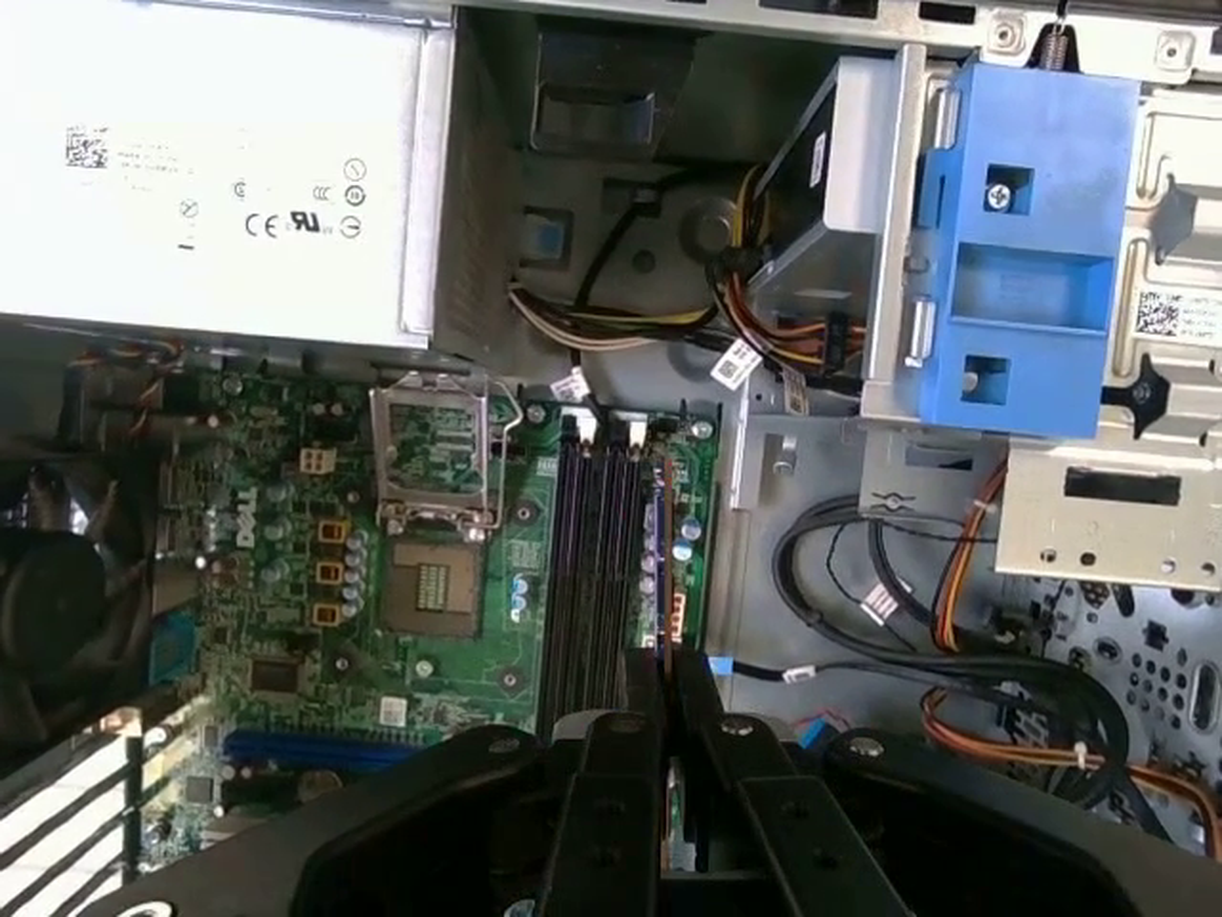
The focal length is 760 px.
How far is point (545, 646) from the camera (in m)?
0.329
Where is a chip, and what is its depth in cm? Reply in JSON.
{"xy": [273, 677], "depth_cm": 33.4}
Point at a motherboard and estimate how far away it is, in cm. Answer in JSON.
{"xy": [388, 543], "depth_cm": 33.0}
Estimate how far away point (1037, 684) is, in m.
0.297
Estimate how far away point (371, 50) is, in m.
0.178
